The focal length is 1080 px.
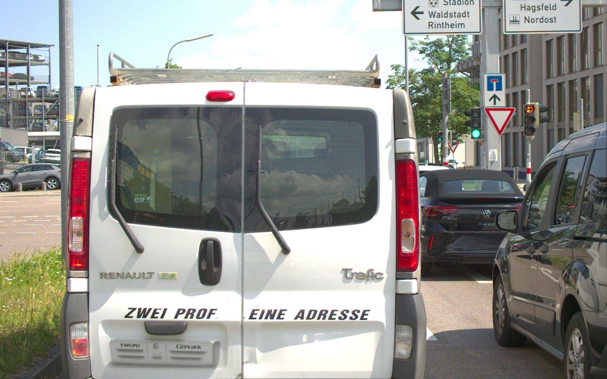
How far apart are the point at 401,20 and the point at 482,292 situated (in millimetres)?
15927

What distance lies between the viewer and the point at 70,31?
1294cm

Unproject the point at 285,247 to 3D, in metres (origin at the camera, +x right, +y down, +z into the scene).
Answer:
(-0.07, 0.29, 5.17)

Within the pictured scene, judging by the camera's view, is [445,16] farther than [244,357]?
Yes

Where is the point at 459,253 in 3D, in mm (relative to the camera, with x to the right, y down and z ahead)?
(2119, 908, 14516)

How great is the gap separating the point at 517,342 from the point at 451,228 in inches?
226

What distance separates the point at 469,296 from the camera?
1315 centimetres

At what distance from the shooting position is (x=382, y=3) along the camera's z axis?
28434 millimetres

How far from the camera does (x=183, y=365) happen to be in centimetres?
533

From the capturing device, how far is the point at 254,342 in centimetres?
521

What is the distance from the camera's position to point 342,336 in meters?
5.22

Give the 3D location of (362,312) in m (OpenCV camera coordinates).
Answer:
(0.30, 0.61, 5.28)

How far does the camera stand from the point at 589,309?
677 centimetres

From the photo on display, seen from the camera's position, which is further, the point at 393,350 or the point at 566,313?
the point at 566,313

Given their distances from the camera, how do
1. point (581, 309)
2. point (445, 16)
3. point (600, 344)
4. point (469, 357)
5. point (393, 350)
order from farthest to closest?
point (445, 16) → point (469, 357) → point (581, 309) → point (600, 344) → point (393, 350)

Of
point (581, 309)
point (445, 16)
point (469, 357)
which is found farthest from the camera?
point (445, 16)

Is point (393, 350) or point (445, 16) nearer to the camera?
point (393, 350)

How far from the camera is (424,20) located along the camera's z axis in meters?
28.3

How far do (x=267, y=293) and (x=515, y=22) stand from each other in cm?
2437

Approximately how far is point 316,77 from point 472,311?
22.1ft

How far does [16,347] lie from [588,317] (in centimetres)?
406

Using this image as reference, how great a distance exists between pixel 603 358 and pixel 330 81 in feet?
7.90

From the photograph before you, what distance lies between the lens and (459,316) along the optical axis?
36.9 ft
